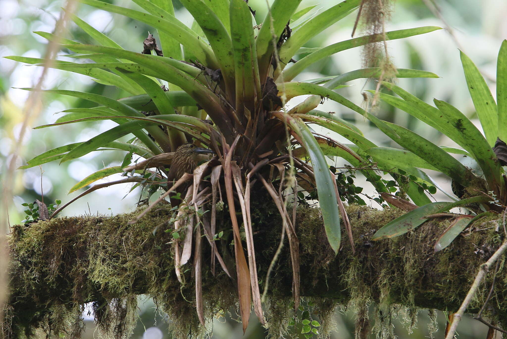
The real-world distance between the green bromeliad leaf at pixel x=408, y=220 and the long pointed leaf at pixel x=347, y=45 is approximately 32.1 centimeters.
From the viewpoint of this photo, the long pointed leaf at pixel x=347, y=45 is 88.0 centimeters away.
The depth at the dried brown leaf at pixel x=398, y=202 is 89.5 centimeters.
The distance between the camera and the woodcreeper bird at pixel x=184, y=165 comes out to 88.2 centimeters.
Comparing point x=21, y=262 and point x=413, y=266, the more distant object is point x=21, y=262.
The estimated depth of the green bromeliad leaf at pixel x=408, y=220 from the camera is 78.2 centimeters.
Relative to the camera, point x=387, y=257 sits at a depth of 78.2 centimeters.
